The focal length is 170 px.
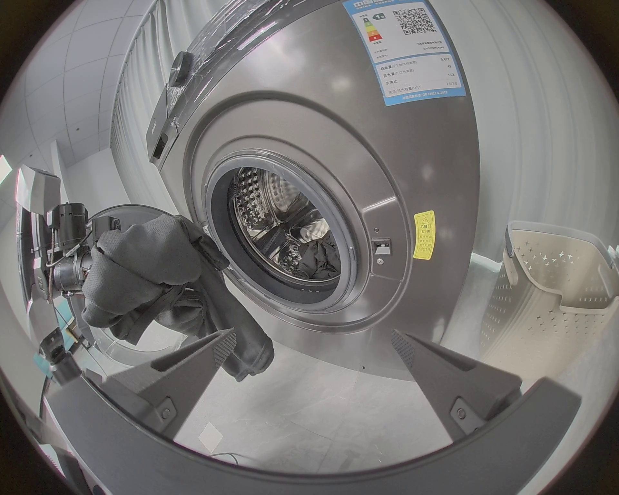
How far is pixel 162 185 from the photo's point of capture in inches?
13.66

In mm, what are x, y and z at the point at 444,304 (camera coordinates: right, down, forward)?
(174, 74, 174)

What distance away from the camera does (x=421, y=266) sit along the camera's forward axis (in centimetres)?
16.5

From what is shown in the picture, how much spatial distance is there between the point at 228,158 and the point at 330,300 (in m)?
0.28

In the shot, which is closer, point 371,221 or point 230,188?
point 371,221

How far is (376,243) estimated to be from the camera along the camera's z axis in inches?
7.23

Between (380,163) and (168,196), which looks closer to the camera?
(380,163)

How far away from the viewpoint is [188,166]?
260mm

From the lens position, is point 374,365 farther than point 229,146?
Yes

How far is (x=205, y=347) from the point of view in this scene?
65mm

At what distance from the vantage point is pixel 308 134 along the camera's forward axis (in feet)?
0.49

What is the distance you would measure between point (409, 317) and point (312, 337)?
0.28m

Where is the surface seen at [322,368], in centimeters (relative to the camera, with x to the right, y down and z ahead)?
(4.4, 40.8, 48.7)

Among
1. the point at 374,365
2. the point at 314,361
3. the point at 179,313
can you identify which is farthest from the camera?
the point at 314,361

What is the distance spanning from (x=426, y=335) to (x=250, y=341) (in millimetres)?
279

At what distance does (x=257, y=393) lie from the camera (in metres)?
0.46

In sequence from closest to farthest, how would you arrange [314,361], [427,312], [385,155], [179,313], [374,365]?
1. [385,155]
2. [179,313]
3. [427,312]
4. [374,365]
5. [314,361]

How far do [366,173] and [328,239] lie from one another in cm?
32.0

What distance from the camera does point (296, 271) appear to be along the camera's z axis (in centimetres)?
44.4

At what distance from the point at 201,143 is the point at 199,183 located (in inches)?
3.55

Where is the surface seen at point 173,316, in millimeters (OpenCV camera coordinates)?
(-169, 86, 164)

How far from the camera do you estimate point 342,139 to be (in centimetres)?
13.6

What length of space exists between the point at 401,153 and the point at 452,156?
4.3cm
